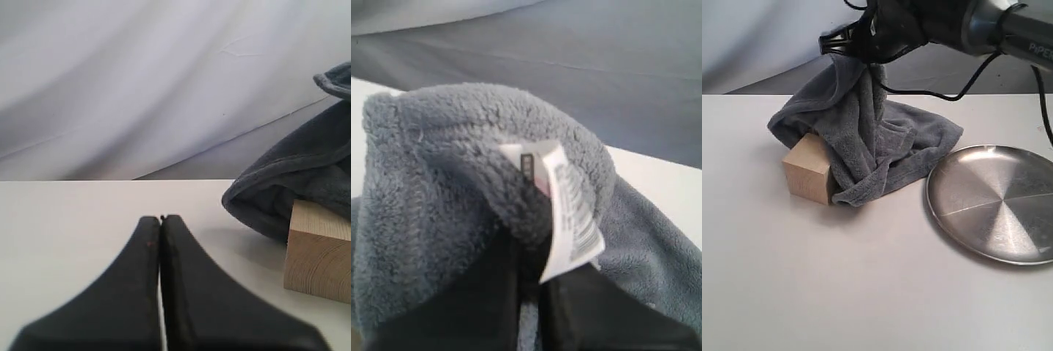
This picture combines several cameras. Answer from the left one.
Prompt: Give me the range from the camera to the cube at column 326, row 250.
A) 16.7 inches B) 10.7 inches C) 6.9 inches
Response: B) 10.7 inches

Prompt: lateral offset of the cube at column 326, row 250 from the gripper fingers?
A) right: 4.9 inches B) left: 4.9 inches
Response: A) right: 4.9 inches

